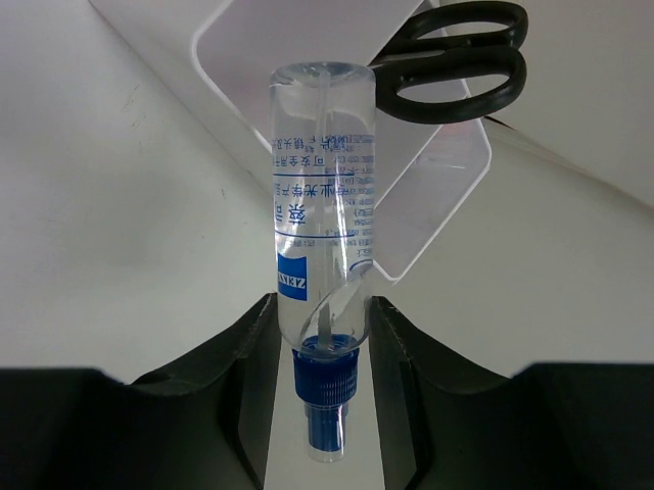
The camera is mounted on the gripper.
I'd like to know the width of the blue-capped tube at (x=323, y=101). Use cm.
about 3.0 centimeters
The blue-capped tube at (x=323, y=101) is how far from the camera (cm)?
about 10.9 centimeters
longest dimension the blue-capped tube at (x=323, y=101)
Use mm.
about 131 millimeters
